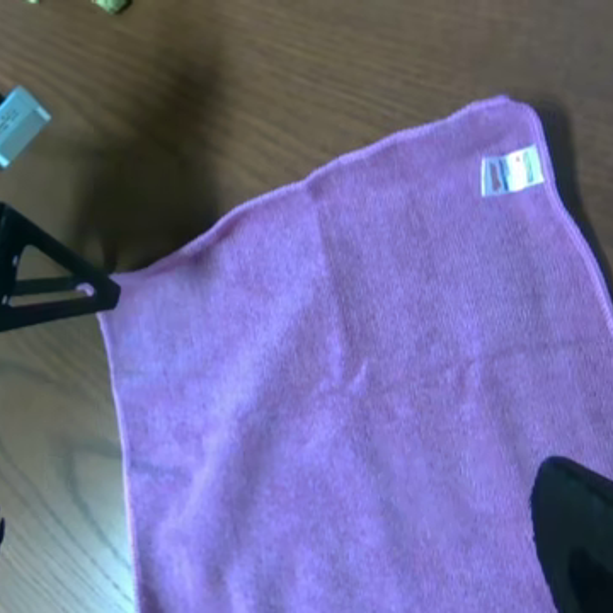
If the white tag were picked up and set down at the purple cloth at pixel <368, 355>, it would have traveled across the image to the left.
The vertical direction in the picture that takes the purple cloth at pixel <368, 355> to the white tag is up.
